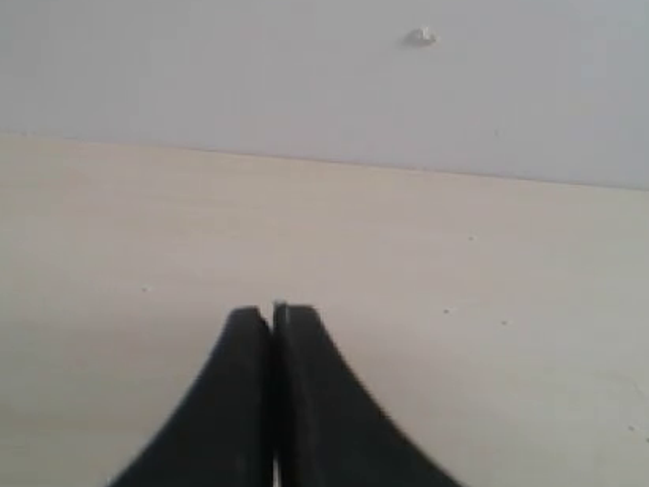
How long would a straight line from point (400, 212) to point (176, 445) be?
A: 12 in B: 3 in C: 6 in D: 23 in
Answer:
D
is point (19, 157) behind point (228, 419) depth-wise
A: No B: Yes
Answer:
B
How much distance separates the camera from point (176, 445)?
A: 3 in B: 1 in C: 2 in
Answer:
A
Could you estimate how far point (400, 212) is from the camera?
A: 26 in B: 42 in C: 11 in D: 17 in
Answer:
A
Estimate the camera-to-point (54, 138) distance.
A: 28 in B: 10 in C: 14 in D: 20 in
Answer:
A
